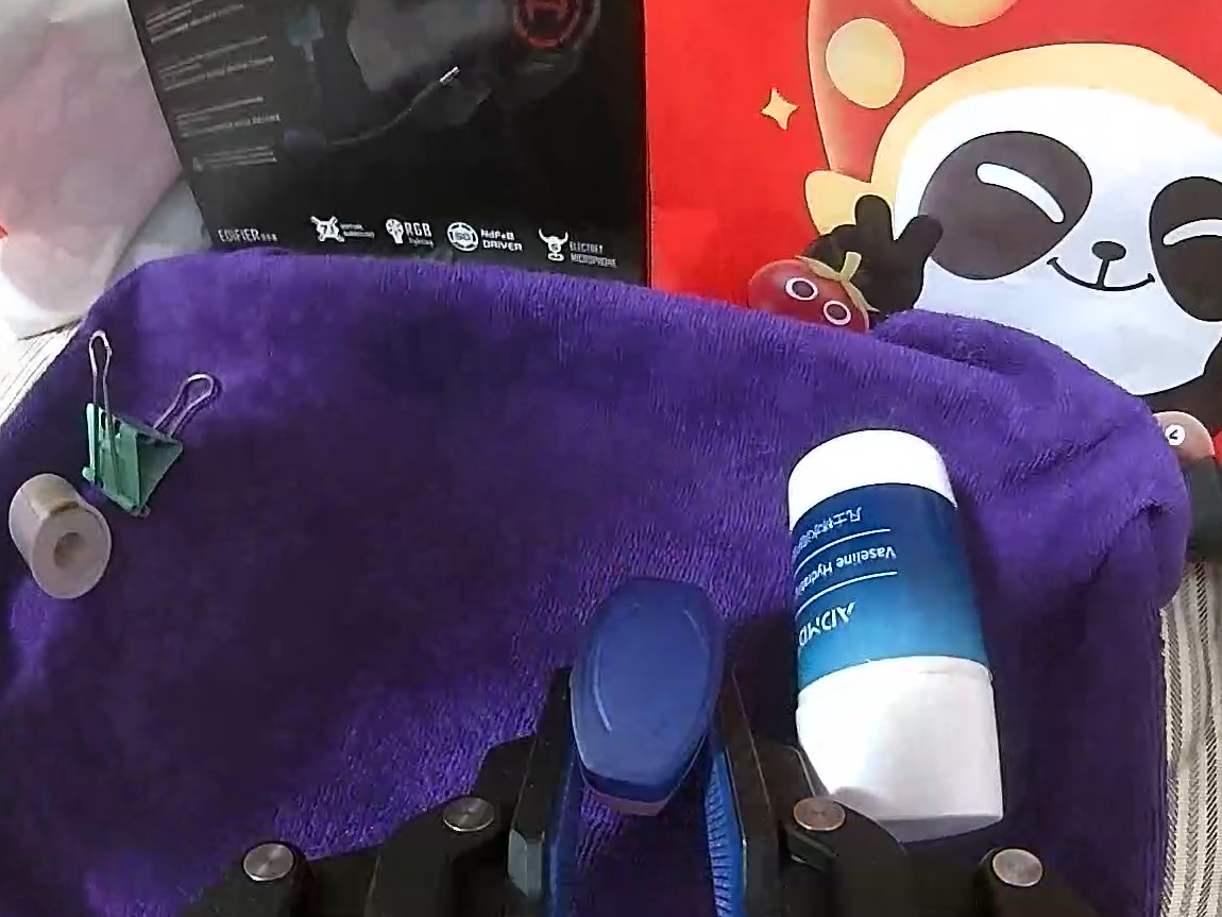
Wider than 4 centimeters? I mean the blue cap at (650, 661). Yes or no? no
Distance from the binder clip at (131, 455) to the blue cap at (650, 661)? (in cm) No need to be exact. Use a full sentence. The 3D distance between the blue cap at (650, 661) and the binder clip at (131, 455) comes to 17 centimeters.
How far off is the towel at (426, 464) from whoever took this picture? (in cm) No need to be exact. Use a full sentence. The camera is separated from the towel at (426, 464) by 16 centimeters.
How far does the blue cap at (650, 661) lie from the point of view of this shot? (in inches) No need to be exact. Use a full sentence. The camera is separated from the blue cap at (650, 661) by 4 inches.
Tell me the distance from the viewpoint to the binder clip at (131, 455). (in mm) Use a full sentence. In camera coordinates, the binder clip at (131, 455) has a depth of 150 millimeters.
